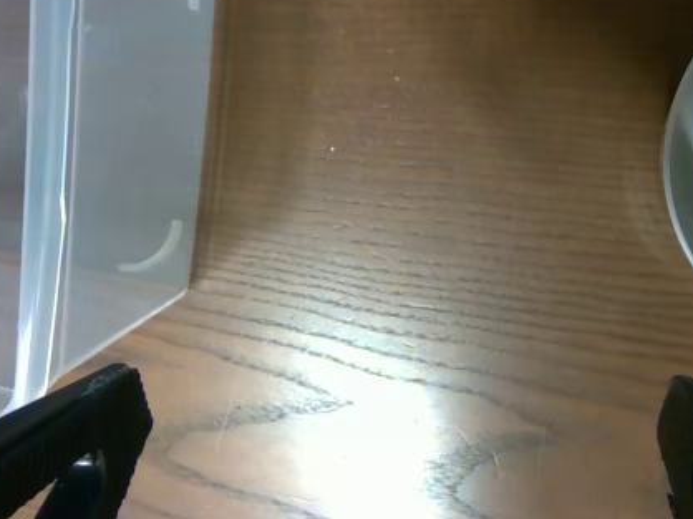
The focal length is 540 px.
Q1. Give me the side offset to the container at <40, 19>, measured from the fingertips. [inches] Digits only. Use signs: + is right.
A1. -3.8

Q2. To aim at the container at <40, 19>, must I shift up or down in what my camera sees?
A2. up

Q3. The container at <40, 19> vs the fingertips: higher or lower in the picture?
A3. higher

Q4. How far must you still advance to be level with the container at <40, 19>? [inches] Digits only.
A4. 3.2

